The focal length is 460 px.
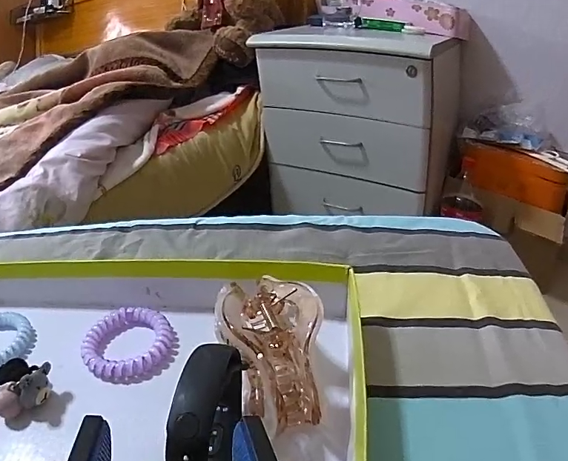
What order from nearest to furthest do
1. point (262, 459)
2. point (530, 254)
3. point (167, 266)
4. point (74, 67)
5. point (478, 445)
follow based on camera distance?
point (262, 459) < point (478, 445) < point (167, 266) < point (530, 254) < point (74, 67)

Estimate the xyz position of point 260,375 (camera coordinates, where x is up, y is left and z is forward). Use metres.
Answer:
(-0.057, 0.008, 0.175)

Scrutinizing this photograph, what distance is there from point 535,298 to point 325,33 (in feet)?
2.73

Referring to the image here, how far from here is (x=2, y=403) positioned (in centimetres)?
18.0

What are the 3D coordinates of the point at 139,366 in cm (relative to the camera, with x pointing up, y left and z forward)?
(-6.8, 7.2, 21.4)

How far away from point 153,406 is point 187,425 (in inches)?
2.92

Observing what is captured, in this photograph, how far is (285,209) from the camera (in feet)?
3.72

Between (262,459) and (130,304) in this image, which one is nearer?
(262,459)

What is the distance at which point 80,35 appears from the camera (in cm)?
176.2

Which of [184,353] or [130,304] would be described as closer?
[184,353]

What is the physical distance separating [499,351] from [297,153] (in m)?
0.85

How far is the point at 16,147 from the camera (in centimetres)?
81.8

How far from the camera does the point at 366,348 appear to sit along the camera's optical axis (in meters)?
0.24

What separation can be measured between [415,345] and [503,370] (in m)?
0.05

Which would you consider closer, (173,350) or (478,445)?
(478,445)

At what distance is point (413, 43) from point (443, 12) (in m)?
0.26

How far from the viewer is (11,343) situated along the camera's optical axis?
0.729 feet

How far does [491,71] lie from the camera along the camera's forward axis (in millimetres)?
1125

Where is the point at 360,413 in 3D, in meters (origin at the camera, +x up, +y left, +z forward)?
(-0.069, -0.032, 0.166)

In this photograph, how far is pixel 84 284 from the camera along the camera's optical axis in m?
0.26

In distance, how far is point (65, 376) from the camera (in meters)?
0.21

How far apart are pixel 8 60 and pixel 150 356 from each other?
218.3cm

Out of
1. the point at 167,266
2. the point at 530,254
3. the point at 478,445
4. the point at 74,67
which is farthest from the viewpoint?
the point at 74,67
